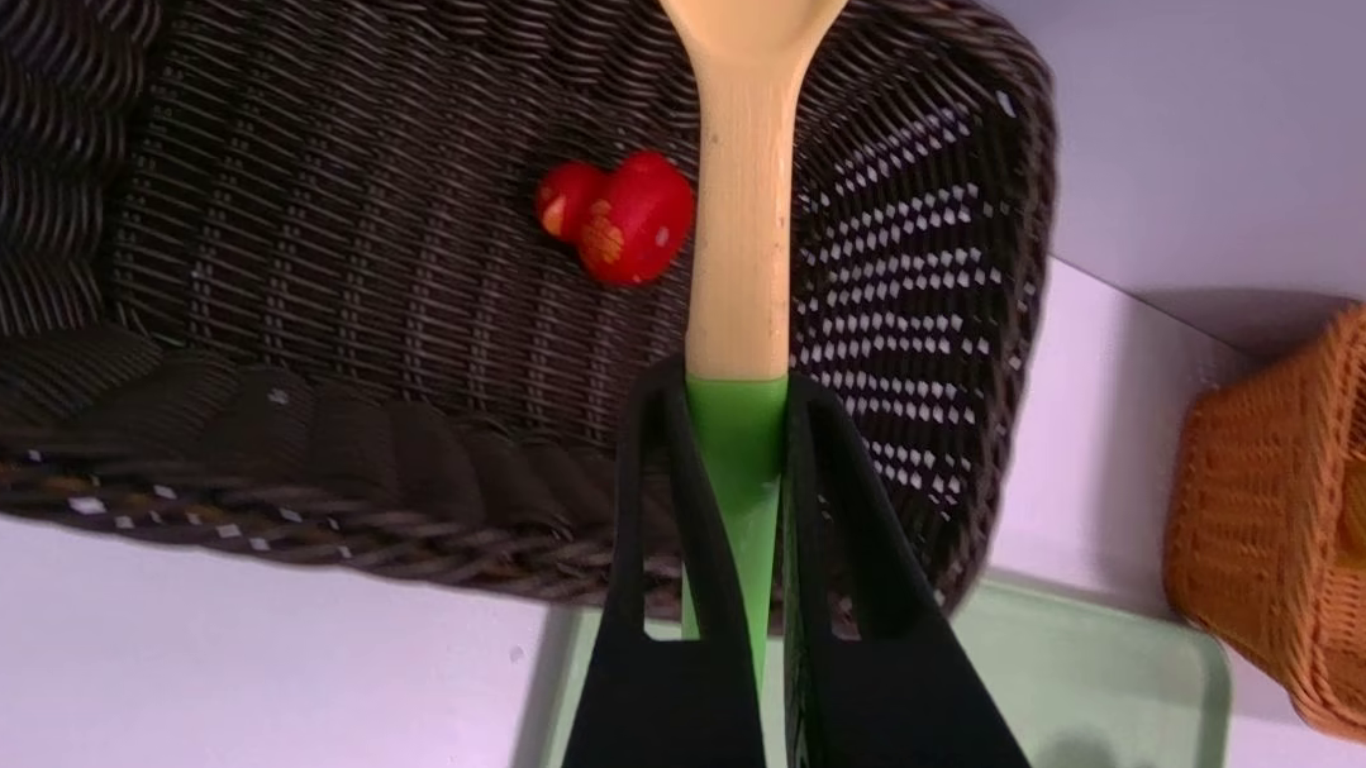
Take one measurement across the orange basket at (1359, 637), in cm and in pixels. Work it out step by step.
Real size ≈ 17.8 cm
Edge pixels: (1322, 337), (1322, 729)
Size in the image = 729 - 337 = 392 px
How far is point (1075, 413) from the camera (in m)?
0.427
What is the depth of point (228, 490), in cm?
16.7
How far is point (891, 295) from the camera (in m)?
0.296
